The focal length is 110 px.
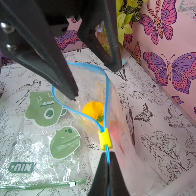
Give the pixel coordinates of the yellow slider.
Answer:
(104, 139)

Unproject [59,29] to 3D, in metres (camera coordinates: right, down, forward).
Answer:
(-0.044, -0.074, 0.131)

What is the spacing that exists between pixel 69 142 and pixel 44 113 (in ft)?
0.54

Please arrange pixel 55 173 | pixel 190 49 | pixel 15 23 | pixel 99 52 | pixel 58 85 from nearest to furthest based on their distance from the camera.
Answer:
pixel 15 23 < pixel 58 85 < pixel 99 52 < pixel 55 173 < pixel 190 49

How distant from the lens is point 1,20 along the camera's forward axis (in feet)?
0.25

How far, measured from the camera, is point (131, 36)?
67.0 centimetres

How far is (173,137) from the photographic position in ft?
1.27

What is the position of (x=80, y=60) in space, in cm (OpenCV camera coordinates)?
(-9.5, -20.1, 64.2)

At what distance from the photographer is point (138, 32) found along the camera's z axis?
0.60 m

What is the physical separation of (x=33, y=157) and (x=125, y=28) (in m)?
0.53

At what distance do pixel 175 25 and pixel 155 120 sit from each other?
357mm

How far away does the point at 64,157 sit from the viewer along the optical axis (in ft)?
1.16

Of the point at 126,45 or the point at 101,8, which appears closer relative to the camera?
the point at 101,8

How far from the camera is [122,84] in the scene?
0.54 m

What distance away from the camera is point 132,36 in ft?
2.15

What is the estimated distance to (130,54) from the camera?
690 millimetres

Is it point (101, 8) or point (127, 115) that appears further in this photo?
point (127, 115)

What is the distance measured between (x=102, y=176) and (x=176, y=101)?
0.56m
